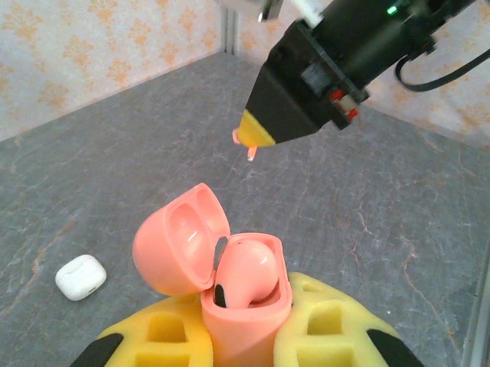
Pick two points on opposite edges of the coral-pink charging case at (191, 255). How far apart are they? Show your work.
Physical size: about 2.1 cm
Edge pixels: (161, 209), (211, 286)
Size in pixels = sqrt((211 - 161)^2 + (286 - 209)^2) = 92 px
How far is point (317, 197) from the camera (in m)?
0.46
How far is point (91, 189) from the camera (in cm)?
44.2
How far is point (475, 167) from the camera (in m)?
0.53
